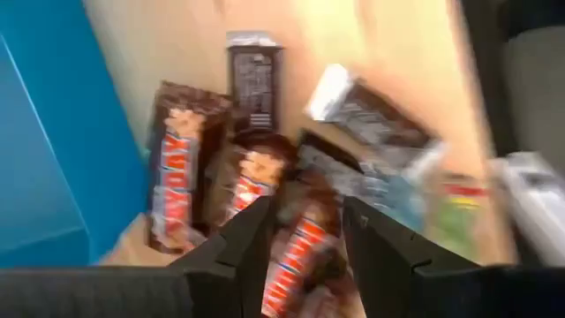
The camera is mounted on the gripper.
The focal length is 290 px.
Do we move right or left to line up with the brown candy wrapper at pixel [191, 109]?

Left.

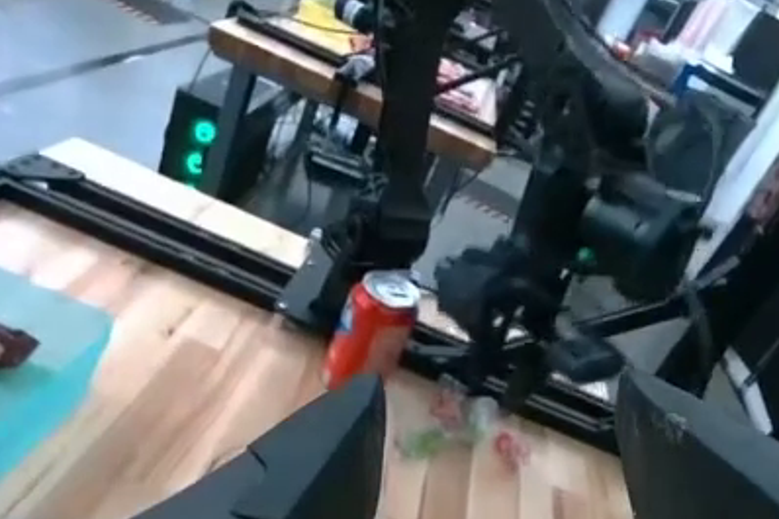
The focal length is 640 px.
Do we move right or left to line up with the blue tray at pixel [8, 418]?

Left.

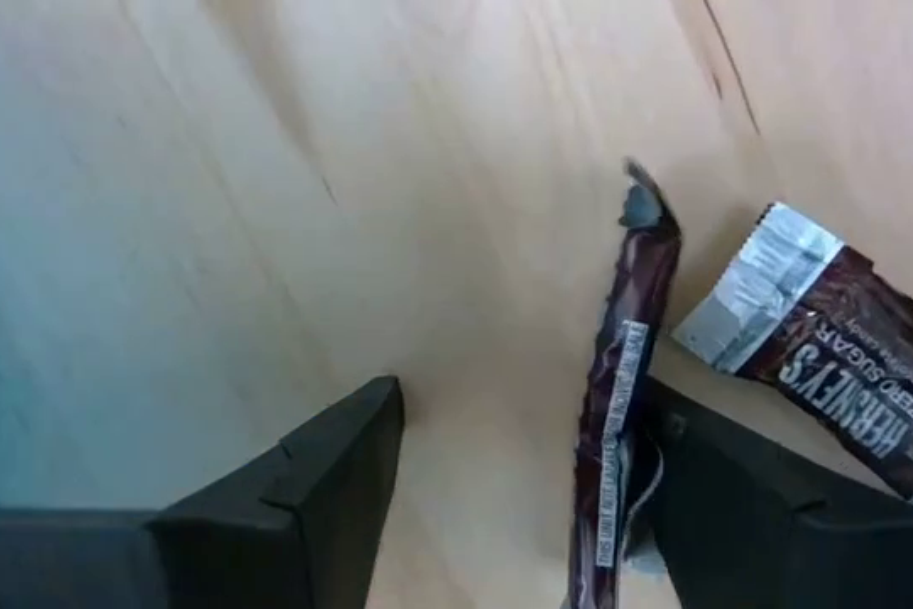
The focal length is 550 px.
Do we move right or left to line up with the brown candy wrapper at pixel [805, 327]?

Right.

